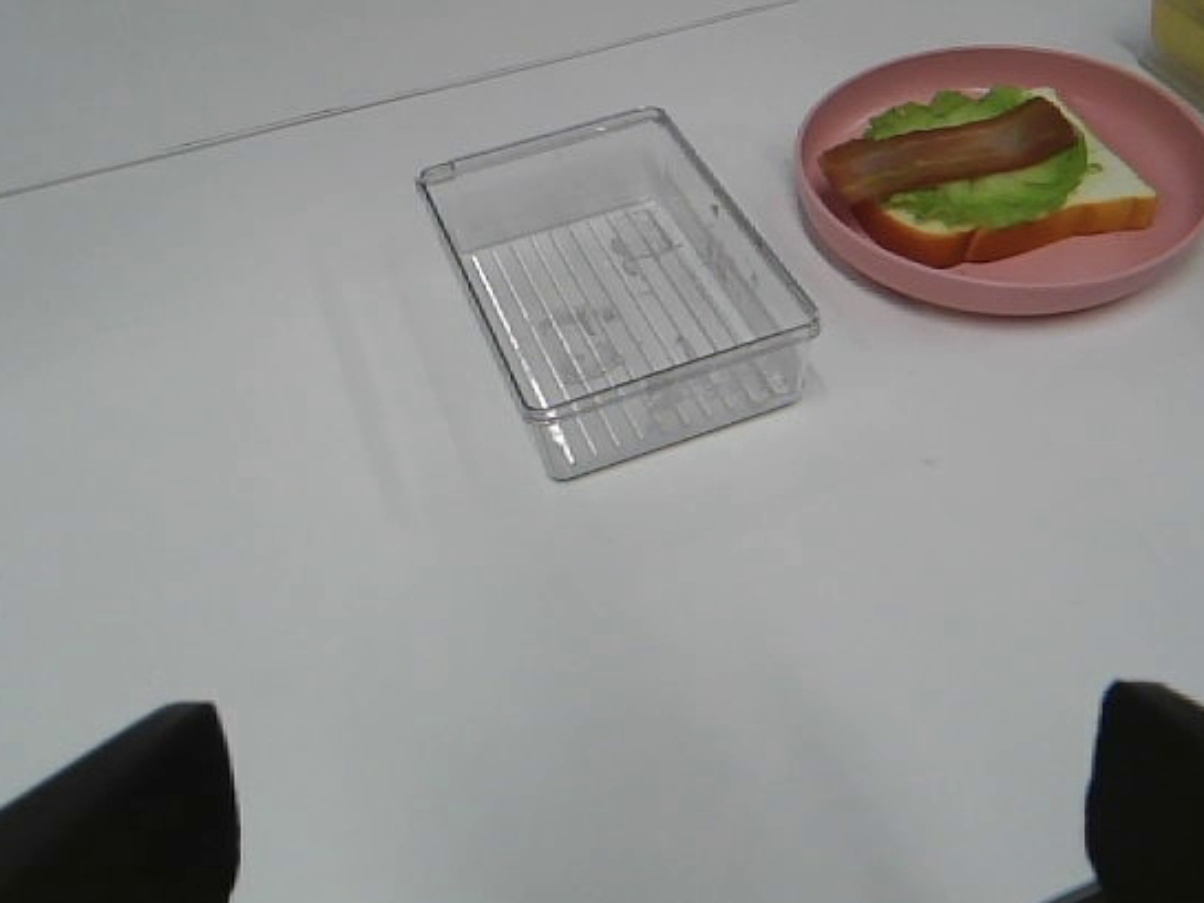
Input: For someone looking through this camera's viewfinder, is the bread at (x=1110, y=199) on their left or right?
Output: right
Input: Panning which way, right or left, would carry the bacon at (x=1026, y=133) out of view before it ever reaches the centre?
Output: left
Input: Bucketing x into two bins where bin 0 is the right half, which does the bread at (x=1110, y=199) fall in, column 0 or column 1?
Output: column 0
